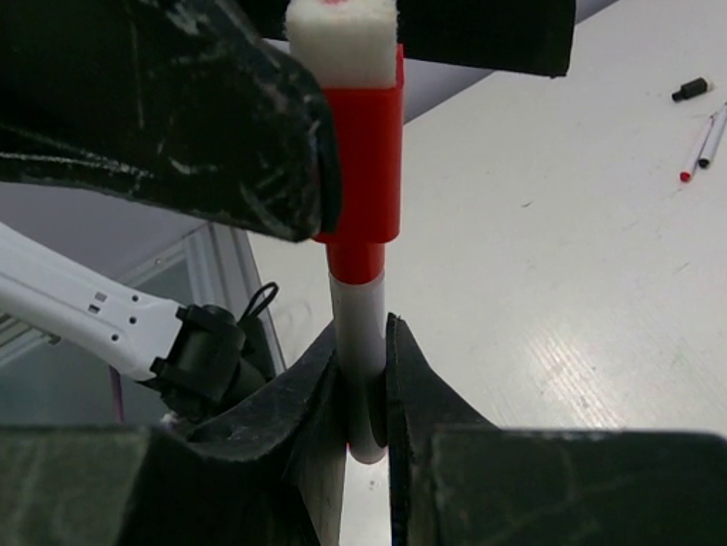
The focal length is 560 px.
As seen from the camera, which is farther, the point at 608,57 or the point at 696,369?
the point at 608,57

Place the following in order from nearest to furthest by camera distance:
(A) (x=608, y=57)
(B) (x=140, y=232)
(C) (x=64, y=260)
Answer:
(C) (x=64, y=260), (A) (x=608, y=57), (B) (x=140, y=232)

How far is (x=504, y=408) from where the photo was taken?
0.48m

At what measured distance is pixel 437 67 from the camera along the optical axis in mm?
716

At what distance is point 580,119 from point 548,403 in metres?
0.34

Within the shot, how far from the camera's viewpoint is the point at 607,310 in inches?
19.29

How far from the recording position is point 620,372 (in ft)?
1.50

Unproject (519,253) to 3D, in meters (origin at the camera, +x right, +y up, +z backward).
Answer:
(0.159, 0.019, -0.558)

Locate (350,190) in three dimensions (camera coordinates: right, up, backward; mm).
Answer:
(-2, 11, -76)

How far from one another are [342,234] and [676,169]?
562 millimetres

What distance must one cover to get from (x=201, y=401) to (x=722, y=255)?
0.47m

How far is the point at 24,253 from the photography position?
41.3cm

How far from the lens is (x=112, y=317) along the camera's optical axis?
1.452 feet

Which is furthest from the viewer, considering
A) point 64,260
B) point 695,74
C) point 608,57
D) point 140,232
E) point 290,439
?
point 140,232

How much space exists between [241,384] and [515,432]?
1.698 ft

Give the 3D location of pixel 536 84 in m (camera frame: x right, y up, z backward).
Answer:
(0.216, 0.236, -0.678)

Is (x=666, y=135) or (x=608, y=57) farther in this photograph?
(x=608, y=57)

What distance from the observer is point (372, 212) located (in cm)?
7.8

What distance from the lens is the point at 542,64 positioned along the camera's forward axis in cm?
8.7

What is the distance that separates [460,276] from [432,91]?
0.29 meters

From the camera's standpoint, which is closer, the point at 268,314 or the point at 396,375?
the point at 396,375

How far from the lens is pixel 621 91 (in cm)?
61.8

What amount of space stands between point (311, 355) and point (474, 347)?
43.1 centimetres
